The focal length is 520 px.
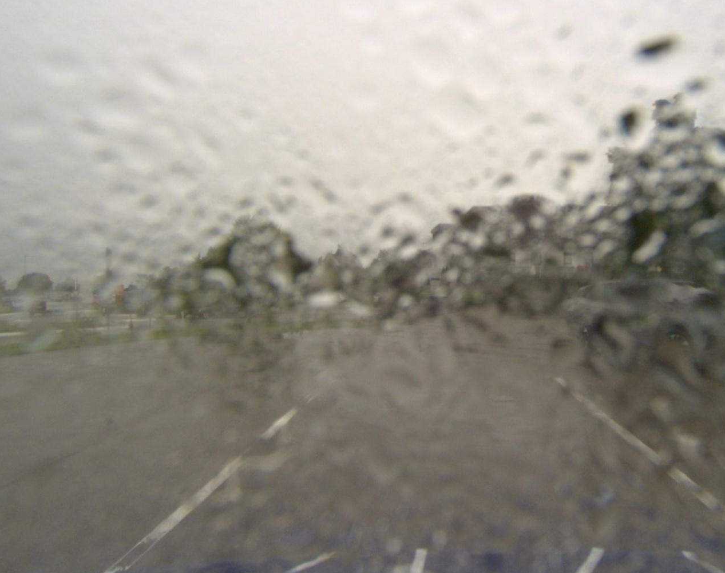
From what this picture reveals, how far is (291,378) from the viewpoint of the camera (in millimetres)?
9820

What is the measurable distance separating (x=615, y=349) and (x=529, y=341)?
16.2ft

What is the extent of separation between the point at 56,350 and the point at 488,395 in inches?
473

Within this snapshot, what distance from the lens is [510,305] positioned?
40.3m

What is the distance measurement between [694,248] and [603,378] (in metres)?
8.82

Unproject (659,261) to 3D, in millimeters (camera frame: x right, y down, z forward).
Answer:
(9958, -836, 16265)

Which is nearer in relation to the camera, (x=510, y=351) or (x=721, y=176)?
(x=510, y=351)

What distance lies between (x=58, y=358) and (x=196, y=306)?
40873 mm

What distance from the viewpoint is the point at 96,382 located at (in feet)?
33.5

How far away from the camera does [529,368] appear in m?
9.86

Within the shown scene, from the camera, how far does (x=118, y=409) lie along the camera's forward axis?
25.6ft

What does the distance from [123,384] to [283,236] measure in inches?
636

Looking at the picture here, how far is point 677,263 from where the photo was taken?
15.8 meters

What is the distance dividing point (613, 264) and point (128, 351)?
3630 centimetres

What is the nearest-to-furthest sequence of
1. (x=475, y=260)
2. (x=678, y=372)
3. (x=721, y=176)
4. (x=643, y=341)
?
(x=678, y=372) < (x=643, y=341) < (x=721, y=176) < (x=475, y=260)

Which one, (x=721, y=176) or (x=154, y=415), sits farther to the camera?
(x=721, y=176)

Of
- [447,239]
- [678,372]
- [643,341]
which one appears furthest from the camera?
[447,239]

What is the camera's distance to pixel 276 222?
2551 cm

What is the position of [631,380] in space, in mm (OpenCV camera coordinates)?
(4610, 1601, 8356)

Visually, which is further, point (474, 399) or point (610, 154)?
point (610, 154)

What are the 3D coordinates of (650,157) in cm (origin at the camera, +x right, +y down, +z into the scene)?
(885, -394, 1492)

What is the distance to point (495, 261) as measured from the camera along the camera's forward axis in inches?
1739

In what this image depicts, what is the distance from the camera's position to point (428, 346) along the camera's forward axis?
46.3ft
